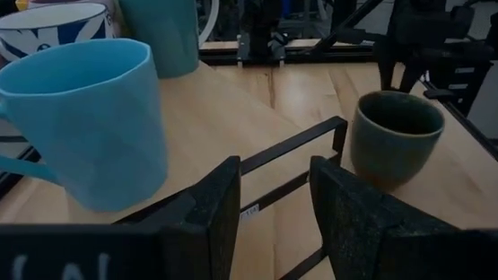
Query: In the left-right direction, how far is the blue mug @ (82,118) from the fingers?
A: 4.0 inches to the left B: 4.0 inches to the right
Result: A
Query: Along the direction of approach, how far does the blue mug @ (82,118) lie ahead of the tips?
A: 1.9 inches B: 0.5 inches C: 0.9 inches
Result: A
